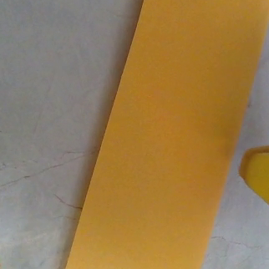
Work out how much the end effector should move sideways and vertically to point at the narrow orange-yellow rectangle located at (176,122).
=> Right: 10 millimeters; up: 2 millimeters
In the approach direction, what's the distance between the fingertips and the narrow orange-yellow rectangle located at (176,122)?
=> 85 millimeters
